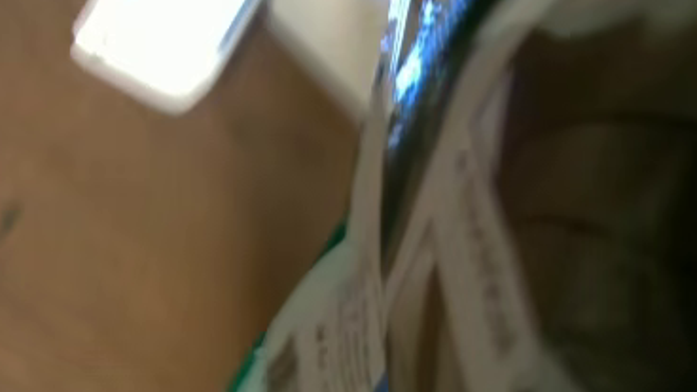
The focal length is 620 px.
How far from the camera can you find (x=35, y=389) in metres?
0.417

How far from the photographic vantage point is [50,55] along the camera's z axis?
0.461m

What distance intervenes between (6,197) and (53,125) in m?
0.058

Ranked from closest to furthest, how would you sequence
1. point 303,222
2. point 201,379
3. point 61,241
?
point 61,241 → point 201,379 → point 303,222

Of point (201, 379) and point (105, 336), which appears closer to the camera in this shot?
point (105, 336)

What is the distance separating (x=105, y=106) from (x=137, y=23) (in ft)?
0.245

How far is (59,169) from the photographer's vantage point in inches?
17.75

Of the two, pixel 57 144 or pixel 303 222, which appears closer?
pixel 57 144

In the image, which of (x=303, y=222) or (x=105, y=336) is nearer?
(x=105, y=336)

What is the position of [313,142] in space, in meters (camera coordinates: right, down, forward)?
(-0.030, -0.049, 0.583)

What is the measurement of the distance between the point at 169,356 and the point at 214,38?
0.760ft

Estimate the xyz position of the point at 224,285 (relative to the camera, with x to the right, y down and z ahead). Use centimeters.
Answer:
(-9.5, 7.0, 50.4)

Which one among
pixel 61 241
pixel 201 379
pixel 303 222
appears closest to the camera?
pixel 61 241

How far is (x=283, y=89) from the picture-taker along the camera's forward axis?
0.576 metres

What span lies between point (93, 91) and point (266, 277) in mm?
191

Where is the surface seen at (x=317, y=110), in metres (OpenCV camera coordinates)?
(-0.027, -0.081, 0.593)

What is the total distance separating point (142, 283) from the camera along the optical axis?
1.535 ft

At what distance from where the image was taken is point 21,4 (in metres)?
0.457

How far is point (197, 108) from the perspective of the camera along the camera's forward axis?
20.53 inches

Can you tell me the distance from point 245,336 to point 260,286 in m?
0.041

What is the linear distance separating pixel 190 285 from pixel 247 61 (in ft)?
0.658

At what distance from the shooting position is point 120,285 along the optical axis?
1.506ft

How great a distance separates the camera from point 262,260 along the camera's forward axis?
1.731ft
